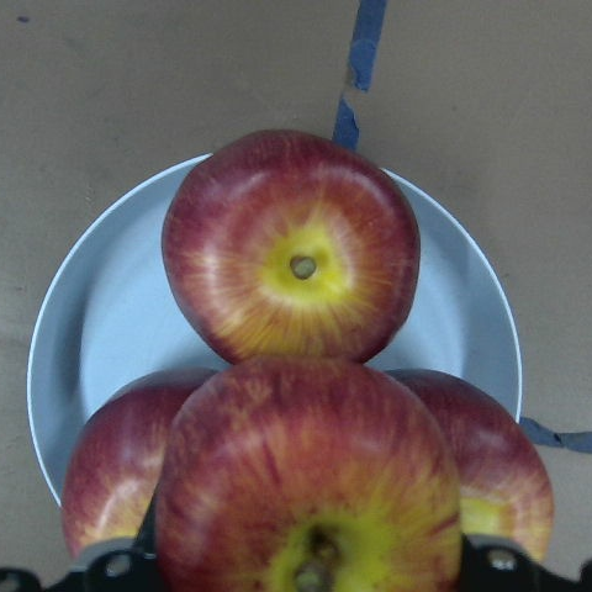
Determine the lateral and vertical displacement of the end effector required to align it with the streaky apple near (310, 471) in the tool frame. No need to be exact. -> Right: 0 cm / up: 3 cm
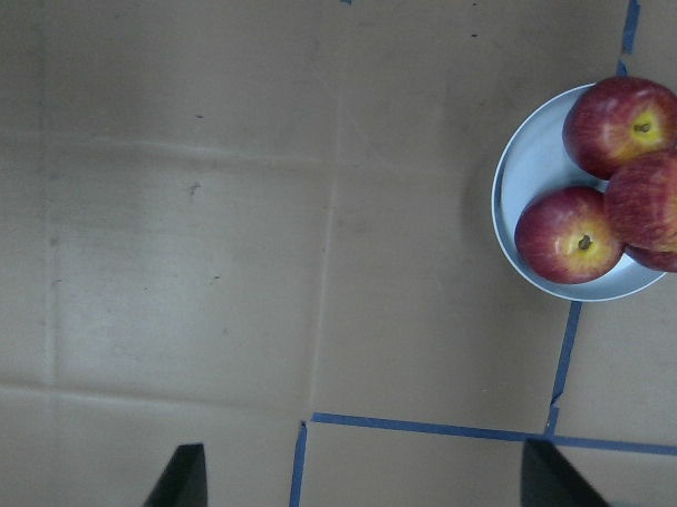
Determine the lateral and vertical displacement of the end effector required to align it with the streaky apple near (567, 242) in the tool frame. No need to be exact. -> Right: 17 cm / up: 6 cm
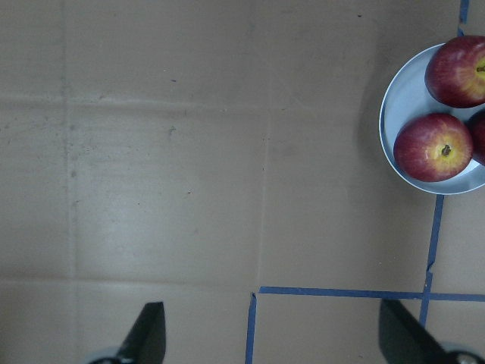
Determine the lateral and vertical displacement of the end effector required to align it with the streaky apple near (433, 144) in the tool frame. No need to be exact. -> Right: 19 cm / up: 8 cm
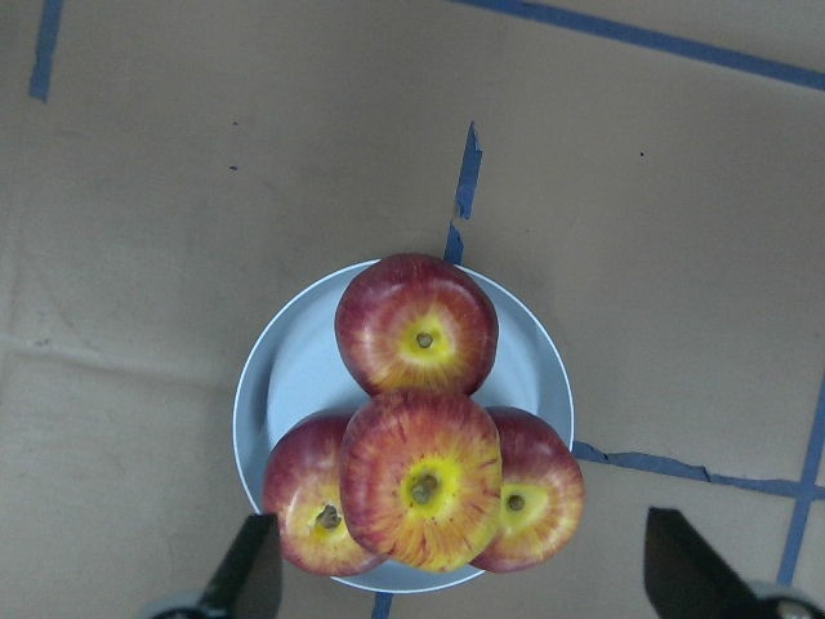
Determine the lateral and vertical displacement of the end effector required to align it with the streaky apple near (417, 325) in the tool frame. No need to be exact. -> Left: 1 cm / up: 4 cm
